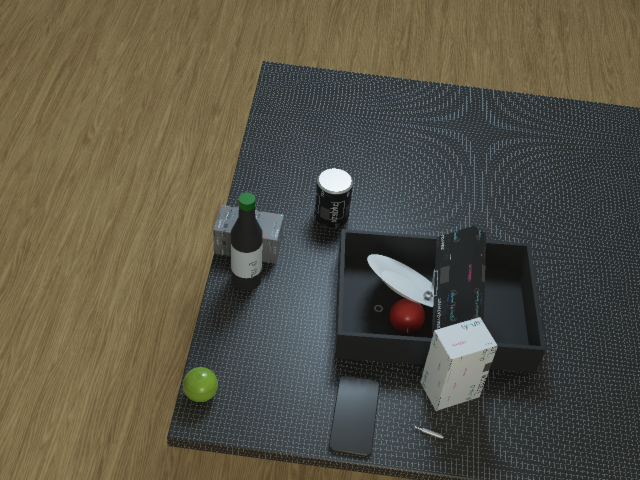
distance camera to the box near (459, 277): 170cm
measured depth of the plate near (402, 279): 182cm
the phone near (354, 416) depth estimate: 164cm
